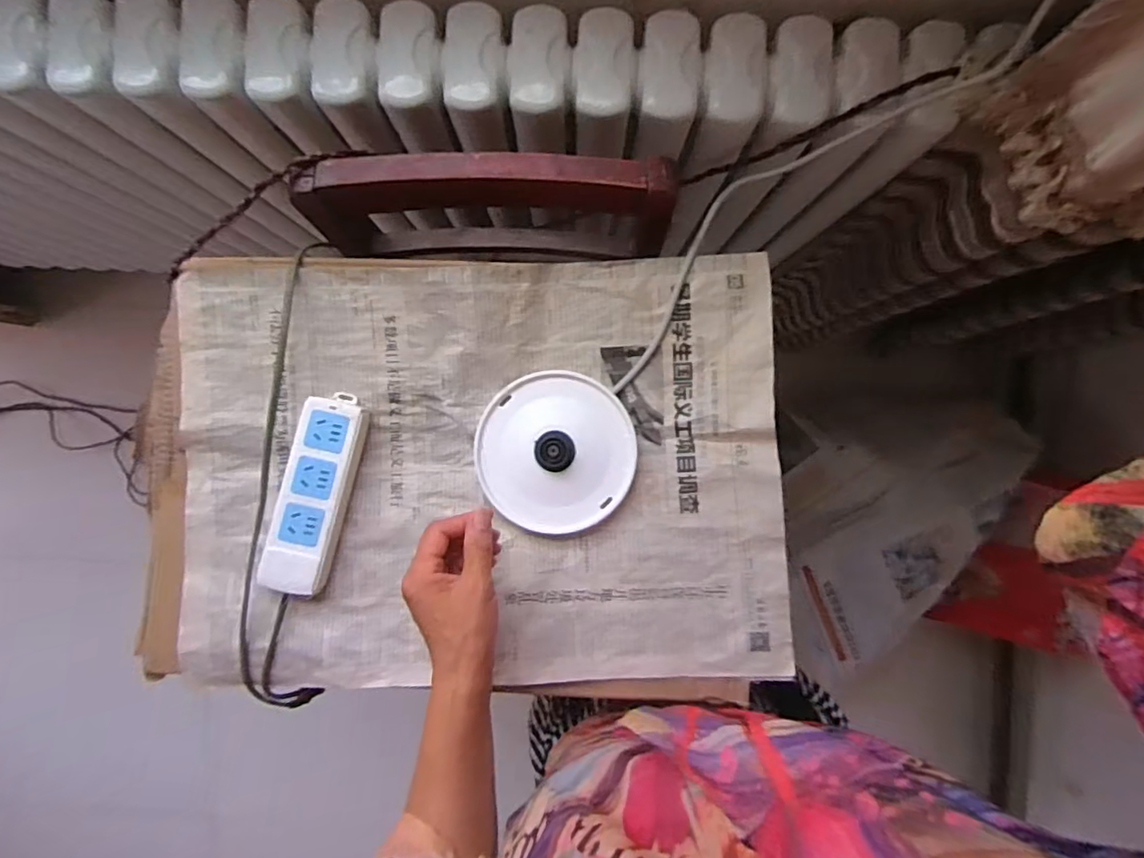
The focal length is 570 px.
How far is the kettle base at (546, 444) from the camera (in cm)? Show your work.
Opposite edges: (555, 370), (555, 537)
Physical span ≈ 15.2 cm
Span in pixels = 537 - 370 = 167 px
Distance from the camera = focal length · physical span / span in pixels = 570 · 15.2 / 167 = 51.9 cm
